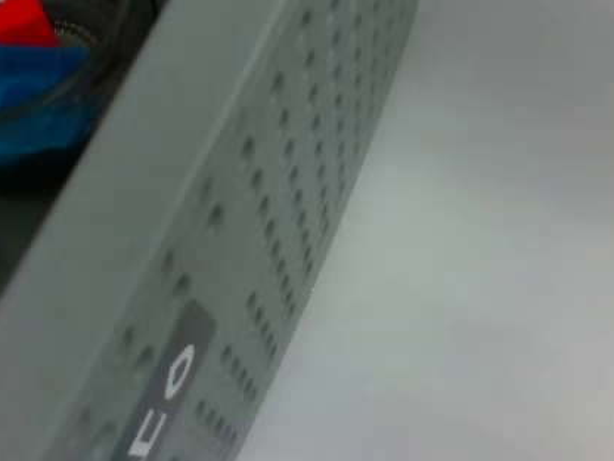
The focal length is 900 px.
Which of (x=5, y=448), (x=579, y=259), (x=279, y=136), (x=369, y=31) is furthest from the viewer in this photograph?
(x=579, y=259)

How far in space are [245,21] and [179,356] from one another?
0.056 m

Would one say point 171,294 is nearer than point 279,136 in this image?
Yes

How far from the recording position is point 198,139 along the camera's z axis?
7.7 centimetres

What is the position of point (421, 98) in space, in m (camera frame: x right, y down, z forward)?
(0.031, -0.036, 0.246)

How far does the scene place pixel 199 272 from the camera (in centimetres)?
11.7

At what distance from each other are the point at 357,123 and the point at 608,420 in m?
0.093

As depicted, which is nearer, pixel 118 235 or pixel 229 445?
pixel 118 235

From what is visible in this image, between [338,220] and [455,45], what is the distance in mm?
64

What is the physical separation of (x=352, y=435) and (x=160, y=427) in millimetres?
99

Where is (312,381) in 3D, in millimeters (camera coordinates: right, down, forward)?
(1, 38, 223)

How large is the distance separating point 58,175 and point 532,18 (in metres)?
0.135

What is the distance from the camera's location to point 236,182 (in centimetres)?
11.7

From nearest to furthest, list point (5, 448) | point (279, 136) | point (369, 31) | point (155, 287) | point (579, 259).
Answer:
1. point (5, 448)
2. point (155, 287)
3. point (279, 136)
4. point (369, 31)
5. point (579, 259)

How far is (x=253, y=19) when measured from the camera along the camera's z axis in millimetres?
81

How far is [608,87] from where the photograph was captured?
9.67 inches

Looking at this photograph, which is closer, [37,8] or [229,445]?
[229,445]

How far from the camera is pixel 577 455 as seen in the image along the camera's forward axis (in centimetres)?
21.6

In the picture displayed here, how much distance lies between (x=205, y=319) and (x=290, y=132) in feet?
0.103

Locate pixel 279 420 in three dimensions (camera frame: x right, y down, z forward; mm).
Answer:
(-7, 47, 220)

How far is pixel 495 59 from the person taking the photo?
250 mm

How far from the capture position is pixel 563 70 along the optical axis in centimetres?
24.8

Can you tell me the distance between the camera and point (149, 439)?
12.5 cm
